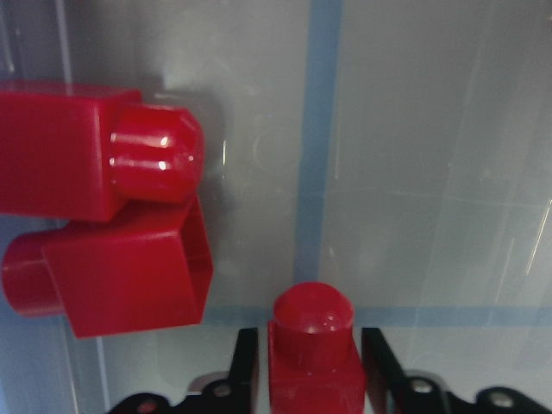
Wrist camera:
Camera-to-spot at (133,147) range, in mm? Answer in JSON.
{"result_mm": 101}
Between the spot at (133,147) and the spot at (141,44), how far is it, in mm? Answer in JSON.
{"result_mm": 40}
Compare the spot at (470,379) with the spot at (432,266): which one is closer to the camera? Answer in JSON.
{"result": "spot at (470,379)"}
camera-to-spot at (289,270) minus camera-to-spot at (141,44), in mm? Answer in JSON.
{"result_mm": 31}
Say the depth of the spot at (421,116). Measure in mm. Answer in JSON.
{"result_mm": 134}
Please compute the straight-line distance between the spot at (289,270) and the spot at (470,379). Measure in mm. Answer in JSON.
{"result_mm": 68}
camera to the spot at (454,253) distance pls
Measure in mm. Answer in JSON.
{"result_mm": 154}
